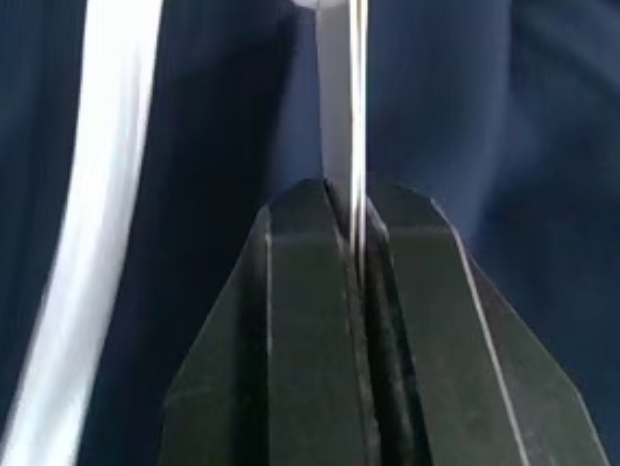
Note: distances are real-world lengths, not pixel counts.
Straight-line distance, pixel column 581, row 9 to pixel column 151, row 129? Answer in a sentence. The distance separating pixel column 581, row 9 and pixel column 151, row 129 is roughly 11.4 cm.
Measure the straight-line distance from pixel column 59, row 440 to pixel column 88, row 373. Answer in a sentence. Pixel column 59, row 440 and pixel column 88, row 373 are 0.9 cm apart.
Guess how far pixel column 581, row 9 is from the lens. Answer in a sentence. Looking through the camera, pixel column 581, row 9 is about 18.8 cm away.
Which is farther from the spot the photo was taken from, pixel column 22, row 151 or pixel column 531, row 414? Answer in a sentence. Ranking pixel column 22, row 151 and pixel column 531, row 414 by depth, the farther comes out as pixel column 22, row 151.
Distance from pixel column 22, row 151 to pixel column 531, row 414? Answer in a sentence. The distance from pixel column 531, row 414 to pixel column 22, row 151 is 6.6 cm.
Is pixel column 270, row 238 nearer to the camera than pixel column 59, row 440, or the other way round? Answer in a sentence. Of the two, pixel column 59, row 440 and pixel column 270, row 238, the one nearest the camera is pixel column 270, row 238.
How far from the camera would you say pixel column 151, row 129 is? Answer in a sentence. The camera is separated from pixel column 151, row 129 by 11.8 cm.
